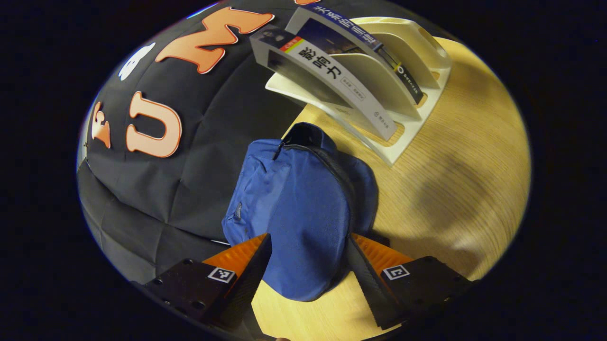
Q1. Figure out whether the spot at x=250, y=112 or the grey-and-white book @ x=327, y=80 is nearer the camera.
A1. grey-and-white book @ x=327, y=80

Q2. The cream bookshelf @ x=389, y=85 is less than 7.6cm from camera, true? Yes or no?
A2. No.

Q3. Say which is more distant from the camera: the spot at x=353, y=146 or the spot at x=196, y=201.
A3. spot at x=196, y=201

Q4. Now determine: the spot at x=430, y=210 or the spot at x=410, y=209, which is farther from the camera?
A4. spot at x=410, y=209

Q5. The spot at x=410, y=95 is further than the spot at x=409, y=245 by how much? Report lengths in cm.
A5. 3.3

